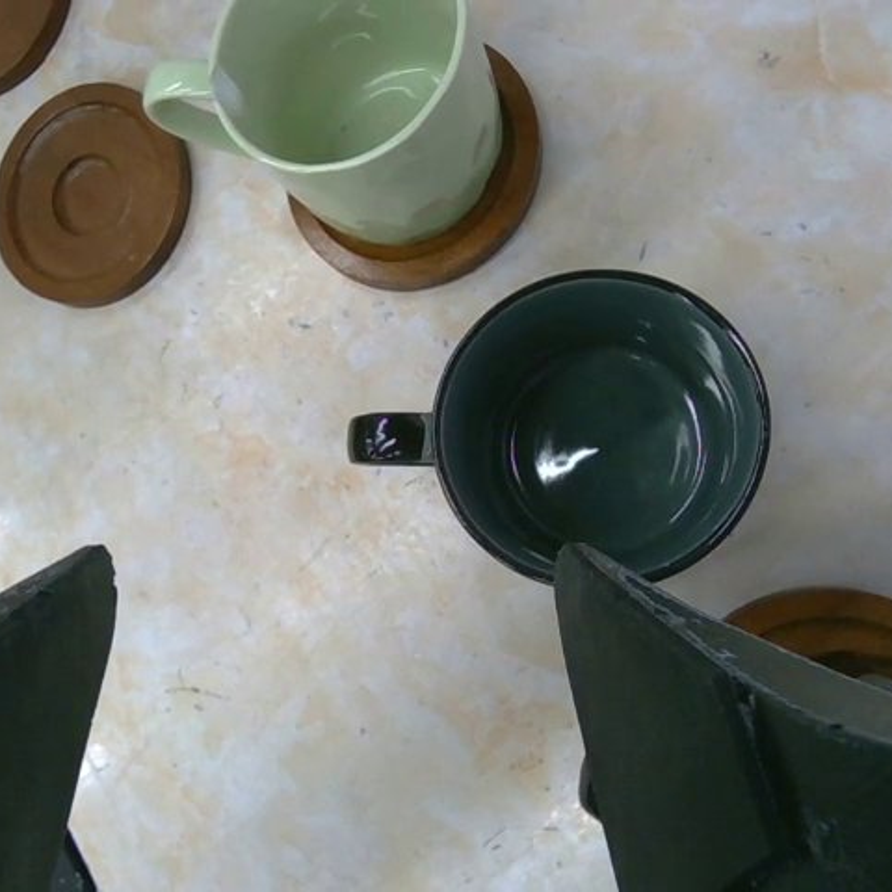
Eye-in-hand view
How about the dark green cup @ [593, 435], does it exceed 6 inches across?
No
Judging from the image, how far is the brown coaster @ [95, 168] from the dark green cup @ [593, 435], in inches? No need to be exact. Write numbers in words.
Eleven inches
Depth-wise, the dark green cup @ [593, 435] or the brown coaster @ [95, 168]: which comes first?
The dark green cup
